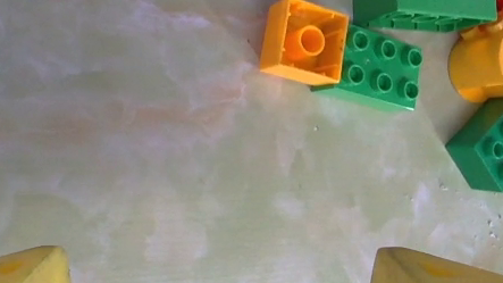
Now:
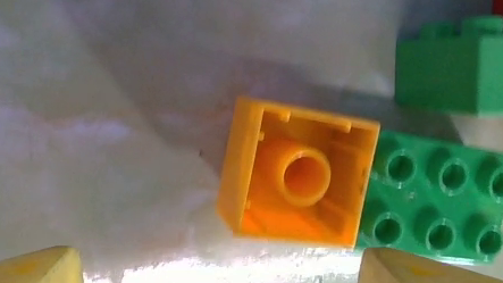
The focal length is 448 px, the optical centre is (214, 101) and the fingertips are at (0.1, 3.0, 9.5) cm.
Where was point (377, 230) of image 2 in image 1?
[350, 74]
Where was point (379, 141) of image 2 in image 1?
[349, 27]
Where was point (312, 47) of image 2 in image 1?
out of view
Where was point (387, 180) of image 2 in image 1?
[354, 47]
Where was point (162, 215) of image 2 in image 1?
[227, 75]
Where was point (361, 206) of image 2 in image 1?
[341, 59]
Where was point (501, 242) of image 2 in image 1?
[417, 91]
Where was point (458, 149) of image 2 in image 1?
[390, 39]
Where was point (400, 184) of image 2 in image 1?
[361, 49]
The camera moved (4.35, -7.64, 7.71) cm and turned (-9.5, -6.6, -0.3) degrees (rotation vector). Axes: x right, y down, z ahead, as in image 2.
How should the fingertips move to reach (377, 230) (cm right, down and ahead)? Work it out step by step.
Match in image 1: (350, 74)
Lens distortion: small
Corrected for the turn = (350, 74) rotated by (9.5, 6.6, 0.3) degrees = (413, -4)
Shift in y = -4 - 230 = -234 px
Pixels from centre = -4 - 101 = -105 px
Depth = (focal length * move down - pixels from centre * move ahead) / shift = (448 * (-7.64) - (-105) * 7.71) / (-234) = (-3422.72 - (-809.55)) / (-234) = -2613.17 / (-234) = 11.2 cm
Right of the camera = (x - centre x) * depth / focal length = (377 - 214) * 11.2 / 448 = 4.1 cm
Down from the camera = (y - centre y) * depth / focal length = (230 - 101) * 11.2 / 448 = 3.2 cm
Offset = (right, down, depth) - fingertips = (4.1, 3.2, 11.2) - (0.1, 3.0, 9.5) = (4.0, 0.2, 1.7) cm
Between the fingers? maybe
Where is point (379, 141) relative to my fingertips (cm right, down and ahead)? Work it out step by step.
Match in image 1: (349, 27)
Lens distortion: small
Corrected for the turn = (349, 27) rotated by (9.5, 6.6, 0.3) degrees = (416, -57)
Shift in y = -57 - 141 = -198 px
Pixels from centre = -57 - 101 = -158 px
Depth = (focal length * move down - pixels from centre * move ahead) / shift = (448 * (-7.64) - (-158) * 7.71) / (-198) = (-3422.72 - (-1218.18)) / (-198) = -2204.54 / (-198) = 11.1 cm
Right of the camera = (x - centre x) * depth / focal length = (379 - 214) * 11.1 / 448 = 4.1 cm
Down from the camera = (y - centre y) * depth / focal length = (141 - 101) * 11.1 / 448 = 1.0 cm
Offset = (right, down, depth) - fingertips = (4.1, 1.0, 11.1) - (0.1, 3.0, 9.5) = (4.0, -2.0, 1.6) cm
Between the fingers? no
